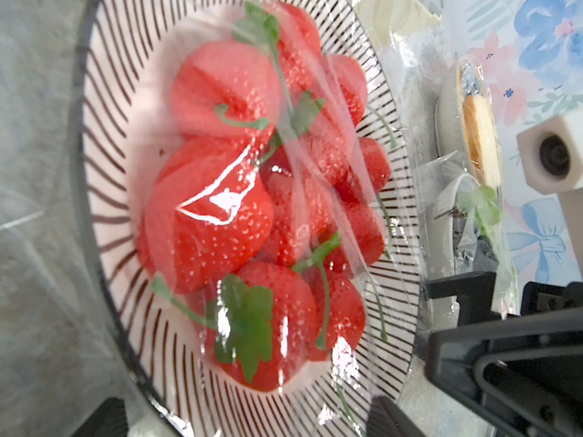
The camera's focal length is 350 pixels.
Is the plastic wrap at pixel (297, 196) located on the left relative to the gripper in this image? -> no
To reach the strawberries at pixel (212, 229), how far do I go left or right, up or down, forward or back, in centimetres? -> left: 1.1 centimetres, then up: 3.9 centimetres, then forward: 2.4 centimetres
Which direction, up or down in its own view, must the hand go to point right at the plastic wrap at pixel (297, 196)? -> up
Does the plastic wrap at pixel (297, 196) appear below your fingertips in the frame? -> no
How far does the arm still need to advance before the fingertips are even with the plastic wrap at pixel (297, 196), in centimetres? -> 4.5 centimetres
